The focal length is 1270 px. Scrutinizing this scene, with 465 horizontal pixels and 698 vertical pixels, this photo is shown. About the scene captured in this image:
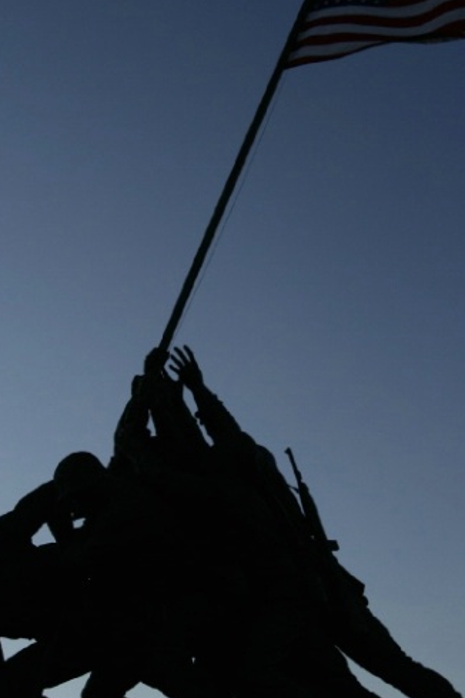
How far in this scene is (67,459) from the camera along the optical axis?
9298mm

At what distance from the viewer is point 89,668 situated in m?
9.26

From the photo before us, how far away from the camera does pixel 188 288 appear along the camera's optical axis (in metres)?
10.7

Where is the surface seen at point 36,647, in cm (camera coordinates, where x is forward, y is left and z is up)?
(914, 140, -213)

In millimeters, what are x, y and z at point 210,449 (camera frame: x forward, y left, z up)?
(10599, 183, -833)

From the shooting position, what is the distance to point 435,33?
1228cm

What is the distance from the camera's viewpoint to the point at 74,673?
30.2 ft

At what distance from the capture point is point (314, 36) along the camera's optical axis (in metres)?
12.3

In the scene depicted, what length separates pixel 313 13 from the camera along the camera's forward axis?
41.2 feet

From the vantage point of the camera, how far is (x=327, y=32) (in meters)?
12.3

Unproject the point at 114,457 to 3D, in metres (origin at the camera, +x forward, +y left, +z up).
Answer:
(10.51, 0.97, -0.90)

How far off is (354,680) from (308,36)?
20.0ft

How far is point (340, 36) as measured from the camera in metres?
12.2
